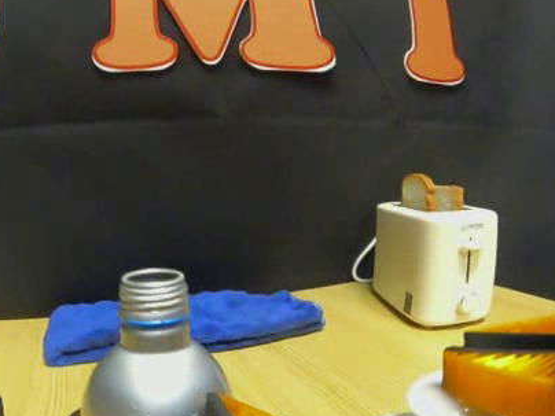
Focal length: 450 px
the surface at 111,247 depth estimate: 59 centimeters.
the surface at 199,124 depth estimate: 61 centimeters.
the surface at 165,238 depth estimate: 62 centimeters.
